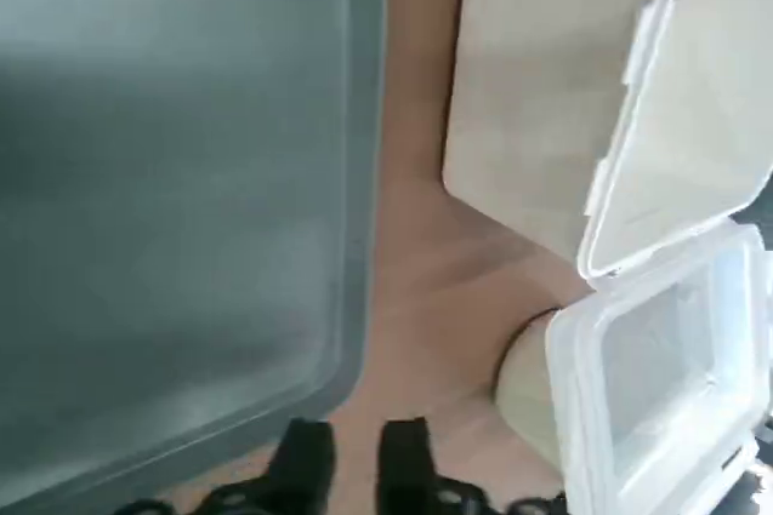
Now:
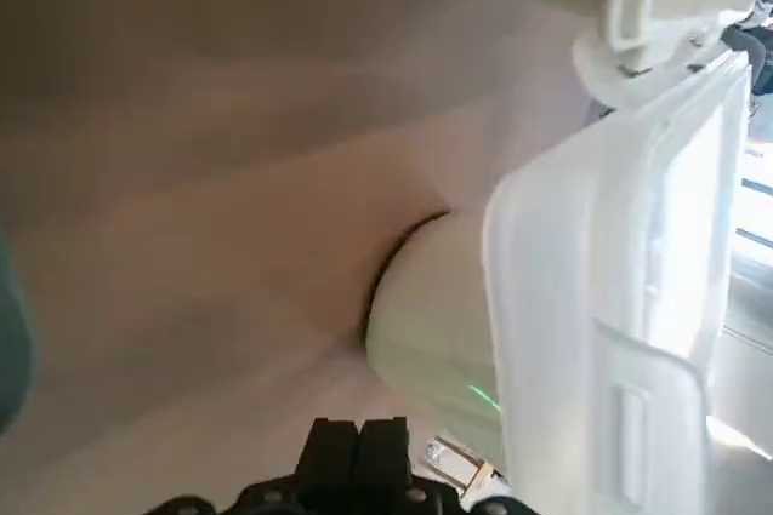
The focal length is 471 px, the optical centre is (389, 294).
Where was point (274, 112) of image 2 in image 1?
[456, 264]
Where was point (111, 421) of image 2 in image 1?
[361, 414]
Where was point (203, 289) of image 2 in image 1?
[412, 350]
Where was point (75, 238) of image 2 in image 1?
[372, 325]
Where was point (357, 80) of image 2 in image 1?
[499, 242]
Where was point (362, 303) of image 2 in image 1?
[494, 366]
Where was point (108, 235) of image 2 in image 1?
[382, 324]
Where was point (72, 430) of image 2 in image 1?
[347, 415]
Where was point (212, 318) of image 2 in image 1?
[413, 366]
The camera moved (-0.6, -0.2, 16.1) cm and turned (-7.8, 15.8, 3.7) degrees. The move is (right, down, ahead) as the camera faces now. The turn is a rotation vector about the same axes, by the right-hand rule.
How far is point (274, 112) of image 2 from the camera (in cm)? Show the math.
Match in image 1: (456, 264)
Lens distortion: small
Without the rotation = (456, 264) rotated by (7.8, -15.8, -3.7) degrees = (321, 198)
Parallax in y = 198 - 112 = 86 px
Pixels from centre = 198 - 294 = -96 px
Depth = (focal length * move down - pixels from centre * move ahead) / parallax = (471 * (-0.2) - (-96) * 16.1) / 86 = (-94.2 - (-1545.6)) / 86 = 1451.4 / 86 = 16.9 cm
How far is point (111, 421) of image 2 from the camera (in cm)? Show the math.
Match in image 1: (361, 414)
Lens distortion: small
Without the rotation = (361, 414) rotated by (7.8, -15.8, -3.7) degrees = (234, 358)
Parallax in x = 234 - 111 = 123 px
Pixels from centre = 234 - 389 = -155 px
Depth = (focal length * move right - pixels from centre * move ahead) / parallax = (471 * (-0.6) - (-155) * 16.1) / 123 = (-282.6 - (-2495.5)) / 123 = 2212.9 / 123 = 18.0 cm
